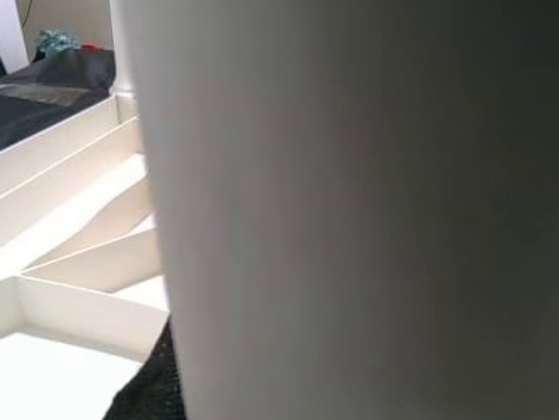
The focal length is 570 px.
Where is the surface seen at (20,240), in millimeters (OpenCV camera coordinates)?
(-153, 19, 340)

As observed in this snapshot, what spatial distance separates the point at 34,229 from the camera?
1.157 feet

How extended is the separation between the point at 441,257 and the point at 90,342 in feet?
0.81

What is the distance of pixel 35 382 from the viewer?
0.790 feet

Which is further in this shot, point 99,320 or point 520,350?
point 99,320

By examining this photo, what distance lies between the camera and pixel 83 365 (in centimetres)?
25.0

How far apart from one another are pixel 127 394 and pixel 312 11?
52mm

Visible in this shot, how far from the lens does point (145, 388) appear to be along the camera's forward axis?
0.231ft

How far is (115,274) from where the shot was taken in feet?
1.00

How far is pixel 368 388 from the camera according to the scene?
0.05 meters

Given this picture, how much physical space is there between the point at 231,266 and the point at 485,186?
0.074 feet

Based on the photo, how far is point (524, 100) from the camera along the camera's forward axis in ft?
0.13

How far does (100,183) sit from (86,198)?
2.7cm

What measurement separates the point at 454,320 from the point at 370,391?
0.41 inches

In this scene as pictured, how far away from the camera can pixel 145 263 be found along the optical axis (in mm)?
315

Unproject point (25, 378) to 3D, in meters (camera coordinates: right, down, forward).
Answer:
(-0.109, 0.073, 0.243)

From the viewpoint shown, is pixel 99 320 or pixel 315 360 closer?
pixel 315 360

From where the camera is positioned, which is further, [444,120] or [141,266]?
[141,266]

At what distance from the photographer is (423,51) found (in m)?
0.04

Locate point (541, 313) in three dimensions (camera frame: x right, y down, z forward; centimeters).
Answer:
(2.2, 0.9, 4.6)

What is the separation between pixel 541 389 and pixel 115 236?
0.32m
